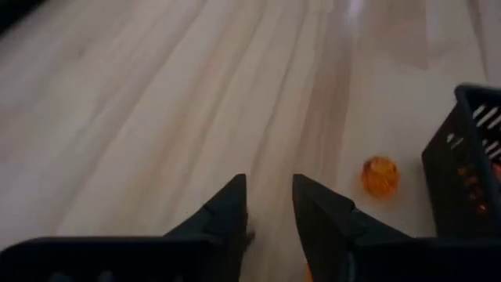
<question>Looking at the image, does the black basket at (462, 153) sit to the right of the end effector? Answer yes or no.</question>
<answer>yes</answer>
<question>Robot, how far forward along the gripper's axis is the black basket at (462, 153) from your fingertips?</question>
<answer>about 20mm</answer>
